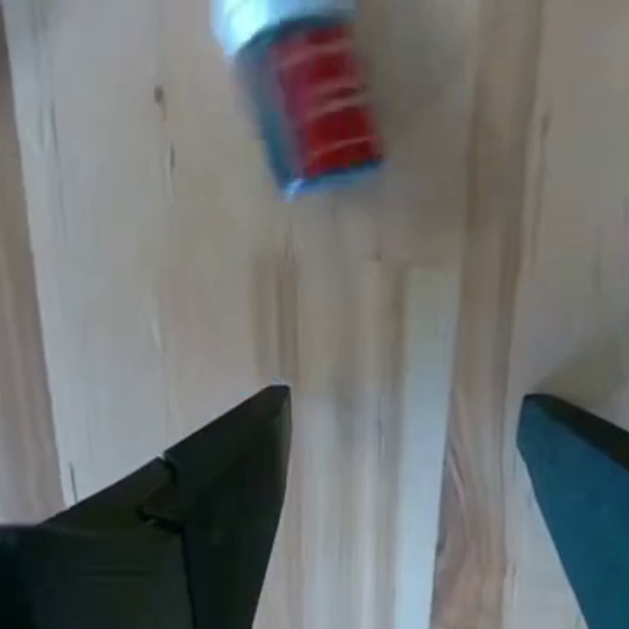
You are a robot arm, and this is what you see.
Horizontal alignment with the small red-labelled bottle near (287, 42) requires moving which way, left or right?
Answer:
Left.
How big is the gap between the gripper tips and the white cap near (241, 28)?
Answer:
About 7.3cm.
